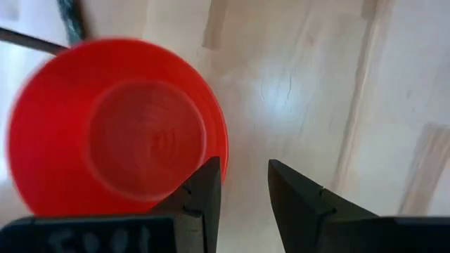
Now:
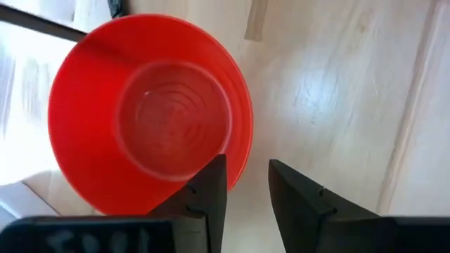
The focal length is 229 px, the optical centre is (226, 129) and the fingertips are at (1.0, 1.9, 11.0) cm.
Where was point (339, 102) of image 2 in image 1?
[293, 108]
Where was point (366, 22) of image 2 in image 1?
[315, 35]
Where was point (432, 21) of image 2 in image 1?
[369, 33]
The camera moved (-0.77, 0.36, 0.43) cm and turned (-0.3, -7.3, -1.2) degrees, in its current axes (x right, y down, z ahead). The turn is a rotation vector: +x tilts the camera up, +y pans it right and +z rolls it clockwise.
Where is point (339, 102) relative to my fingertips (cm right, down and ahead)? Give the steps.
Match in image 1: (293, 108)
Lens distortion: small, but the parallax is too slight for a reliable depth
Depth ~ 16.3 cm
Right of the camera = (x - centre x) * depth / focal length = (339 - 226) * 16.3 / 229 = 8.0 cm
Down from the camera = (y - centre y) * depth / focal length = (102 - 129) * 16.3 / 229 = -1.9 cm
From the fingertips = (right, down, depth) - fingertips = (8.0, -1.9, 16.3) - (1.0, 1.9, 11.0) = (7.0, -3.8, 5.3) cm
Would closing now pinch that exact spot? no
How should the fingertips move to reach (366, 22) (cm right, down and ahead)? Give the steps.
Match in image 1: (315, 35)
Lens distortion: small, but the parallax is too slight for a reliable depth
Depth ~ 15.7 cm
Right of the camera = (x - centre x) * depth / focal length = (366 - 226) * 15.7 / 229 = 9.6 cm
Down from the camera = (y - centre y) * depth / focal length = (22 - 129) * 15.7 / 229 = -7.3 cm
From the fingertips = (right, down, depth) - fingertips = (9.6, -7.3, 15.7) - (1.0, 1.9, 11.0) = (8.6, -9.2, 4.7) cm
Would closing now pinch that exact spot? no
